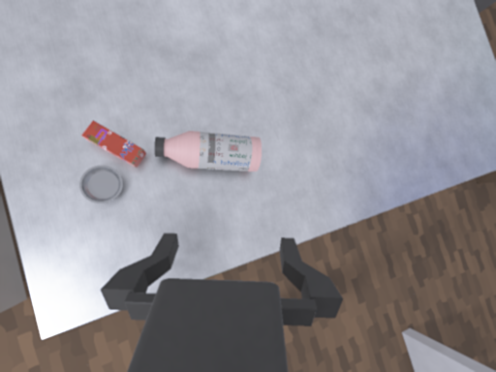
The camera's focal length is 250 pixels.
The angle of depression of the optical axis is 74°.
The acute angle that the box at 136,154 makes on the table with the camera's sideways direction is 29°.
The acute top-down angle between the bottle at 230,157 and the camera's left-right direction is 1°.
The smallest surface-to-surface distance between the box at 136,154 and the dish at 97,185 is 2 centimetres.
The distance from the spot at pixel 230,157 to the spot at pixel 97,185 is 20 centimetres.
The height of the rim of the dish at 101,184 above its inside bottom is 1 centimetre.
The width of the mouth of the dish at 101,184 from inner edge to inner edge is 5 centimetres.
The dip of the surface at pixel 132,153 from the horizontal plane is 1°.
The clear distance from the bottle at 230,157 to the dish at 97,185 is 6 centimetres.
